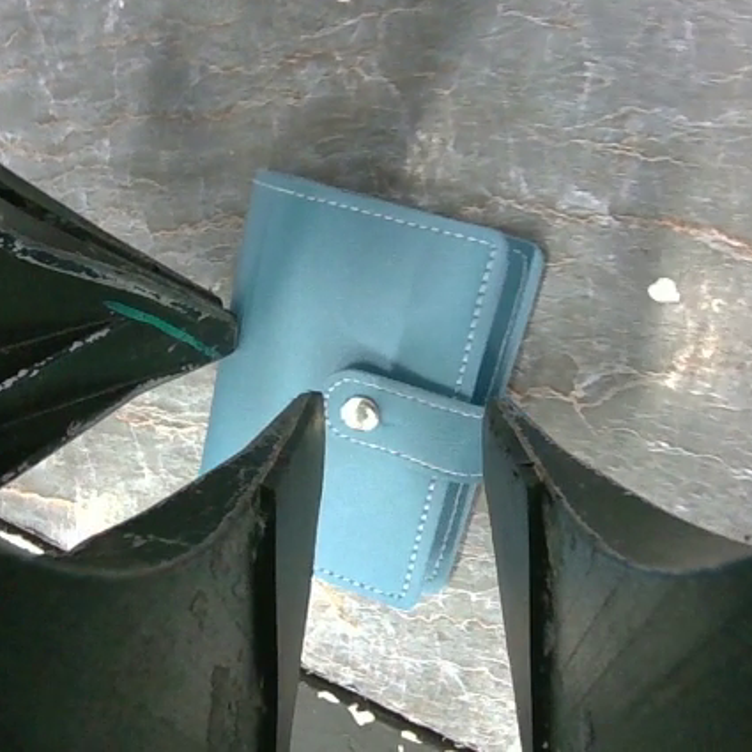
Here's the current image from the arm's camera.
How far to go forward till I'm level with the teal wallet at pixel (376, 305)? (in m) 0.034m
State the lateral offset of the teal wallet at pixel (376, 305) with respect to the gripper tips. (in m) left by 0.006m
